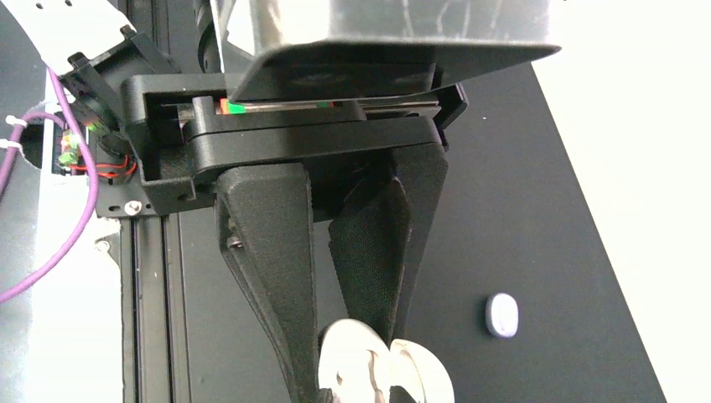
Of point column 130, row 227 and the white charging case seen at column 359, row 369, the one with the larger depth is point column 130, row 227.
Of point column 218, row 317 and point column 331, row 181, the one with the larger depth is point column 218, row 317.
Of point column 454, row 278 and point column 283, row 212, the one with the larger depth is point column 454, row 278.
